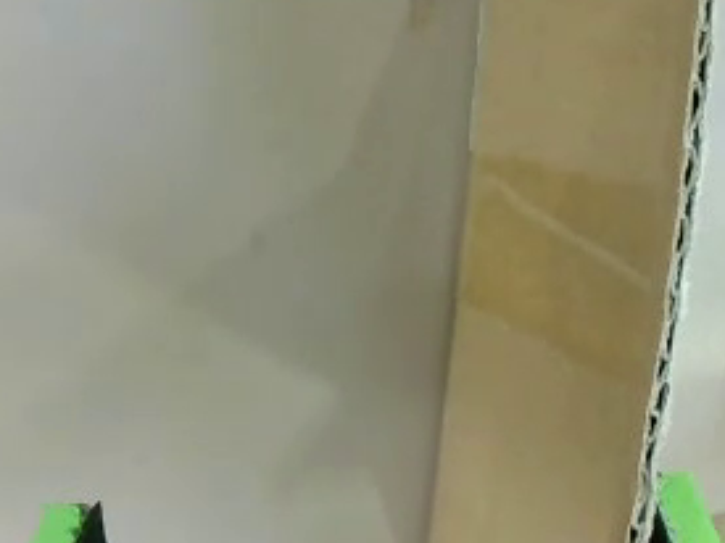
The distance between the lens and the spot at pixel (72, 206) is 25.2 centimeters.
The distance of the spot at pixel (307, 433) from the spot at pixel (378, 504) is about 4.1 centimeters.
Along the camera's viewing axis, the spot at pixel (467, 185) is 30.4 centimeters out.
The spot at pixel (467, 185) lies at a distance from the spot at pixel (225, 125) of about 8.3 centimeters.
